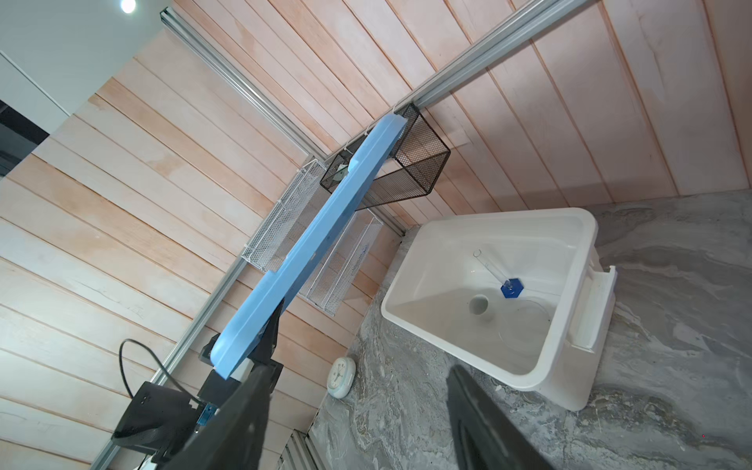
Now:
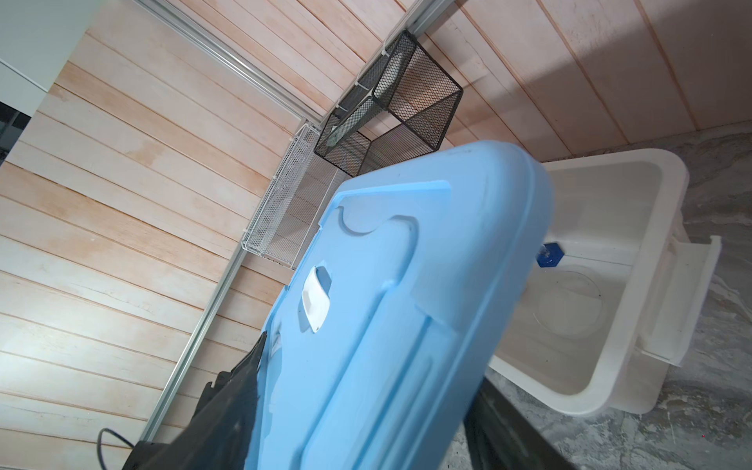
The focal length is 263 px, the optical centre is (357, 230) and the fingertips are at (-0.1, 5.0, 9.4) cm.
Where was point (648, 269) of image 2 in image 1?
[573, 285]
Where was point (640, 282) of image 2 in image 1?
[568, 294]
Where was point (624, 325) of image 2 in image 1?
[558, 325]
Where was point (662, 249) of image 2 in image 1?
[581, 272]
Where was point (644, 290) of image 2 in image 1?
[570, 300]
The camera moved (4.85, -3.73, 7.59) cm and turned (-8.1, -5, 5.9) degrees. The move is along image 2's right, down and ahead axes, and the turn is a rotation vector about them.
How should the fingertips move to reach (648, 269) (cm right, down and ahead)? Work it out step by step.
Same point in image 1: (573, 285)
Lens distortion: small
Corrected for the turn = (573, 285) rotated by (8.1, 5, -5.9) degrees = (614, 225)
Disparity in y = 225 − 269 = -44 px
Pixels from centre = 225 − 230 = -5 px
Depth = (focal length × move down − pixels from centre × move ahead) ÷ disparity = (263 × (-3.73) − (-5) × 7.59) ÷ (-44) = (-980.99 − (-37.95)) ÷ (-44) = -943.04 ÷ (-44) = 21.4 cm
Right of the camera ≈ 23.8 cm
Down from the camera ≈ 2.9 cm
From the fingertips = (right, down, depth) − fingertips = (23.8, 2.9, 21.4) − (-0.1, 5.0, 9.4) = (23.9, -2.1, 12.0) cm
Would the fingertips close on that exact spot? no
